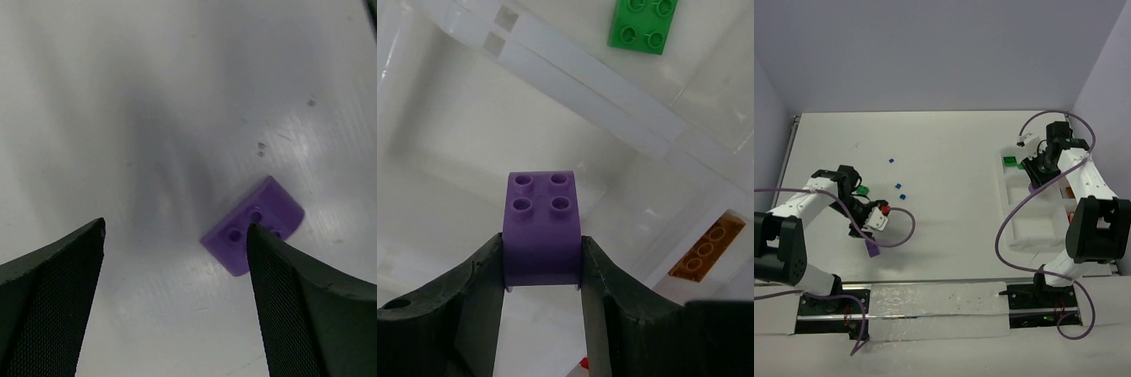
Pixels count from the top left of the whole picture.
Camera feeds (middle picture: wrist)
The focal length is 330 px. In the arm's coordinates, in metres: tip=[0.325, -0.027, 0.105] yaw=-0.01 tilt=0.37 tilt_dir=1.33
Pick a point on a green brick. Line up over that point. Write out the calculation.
Green brick: at (647, 24)
Where the gripper would land: (542, 241)
Gap right in the image ≈ 0.063 m
Gap up in the image ≈ 0.085 m
Image right, in the arm's axes = (cos(yaw), sin(yaw)) = (cos(-0.01), sin(-0.01)) = (1.000, -0.010)
Image up, in the arm's axes = (-sin(yaw), cos(yaw)) = (0.010, 1.000)
Move = gap right · image right + gap up · image up = 0.063 · (1.000, -0.010) + 0.085 · (0.010, 1.000) = (0.064, 0.084) m
New position = tip + move = (0.325, -0.027) + (0.064, 0.084) = (0.389, 0.057) m
Distance to move = √(0.064² + 0.084²) = 0.106 m
Lined up before the move (within 0.02 m)? 0.106 ≥ 0.02, so no
